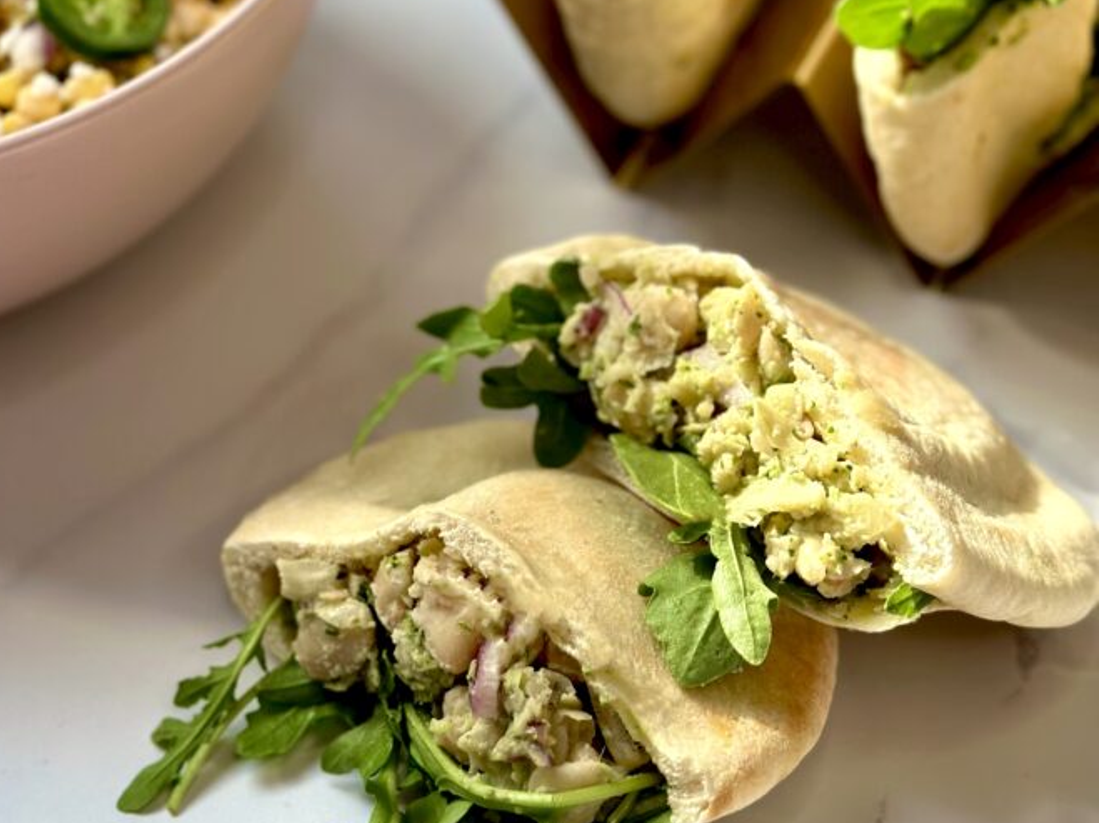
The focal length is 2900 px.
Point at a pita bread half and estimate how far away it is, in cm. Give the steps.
Pixel: (561, 590)
Opposite edges: (321, 467), (812, 743)
Size in the image = sqrt((812 - 321)^2 + (743 - 467)^2) = 563 px
Actual size ≈ 12.9 cm
Depth = focal length * actual size / size in the image = 2900 * 12.9 / 563 = 66.4 cm
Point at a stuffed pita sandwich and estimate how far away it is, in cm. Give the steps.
Pixel: (489, 687)
Opposite edges: (224, 548), (736, 810)
Size in the image = sqrt((736 - 224)^2 + (810 - 548)^2) = 575 px
Actual size ≈ 13.1 cm
Depth = focal length * actual size / size in the image = 2900 * 13.1 / 575 = 66.1 cm
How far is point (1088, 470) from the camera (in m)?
0.759
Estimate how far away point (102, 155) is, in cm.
72.1
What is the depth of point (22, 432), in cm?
76.9
